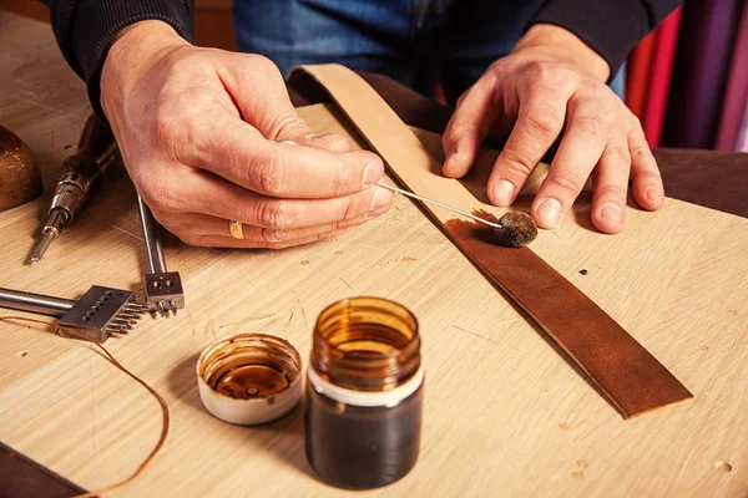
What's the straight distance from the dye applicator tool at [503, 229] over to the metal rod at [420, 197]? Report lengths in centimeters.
5.3 cm
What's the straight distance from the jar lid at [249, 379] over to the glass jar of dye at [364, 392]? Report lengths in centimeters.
7.9 cm
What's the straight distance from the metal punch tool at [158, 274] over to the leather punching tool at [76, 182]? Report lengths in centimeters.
9.6 cm
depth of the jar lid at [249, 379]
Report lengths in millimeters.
499 mm
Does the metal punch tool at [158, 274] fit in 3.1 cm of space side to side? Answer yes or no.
yes
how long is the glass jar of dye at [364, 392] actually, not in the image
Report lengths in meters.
0.073 m
